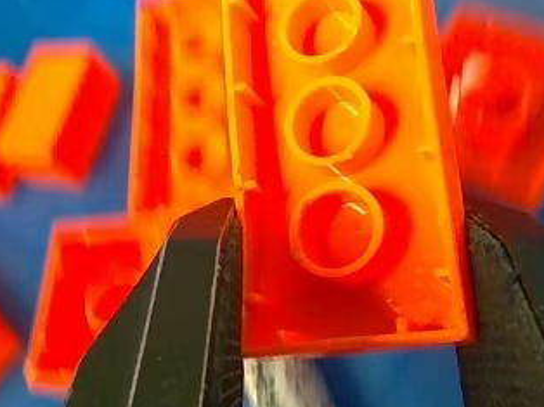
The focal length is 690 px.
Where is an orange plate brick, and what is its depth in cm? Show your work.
Position in the image: (345, 177)
Edges: (232, 136), (448, 119)
Size in the image = √((448 - 232)² + (136 - 119)²) = 217 px
Physical size ≈ 3.1 cm
Depth = focal length × physical size / size in the image = 690 × 3.1 / 217 = 9.9 cm
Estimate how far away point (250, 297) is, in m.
0.096
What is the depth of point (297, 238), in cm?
9.3
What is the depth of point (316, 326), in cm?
9.3
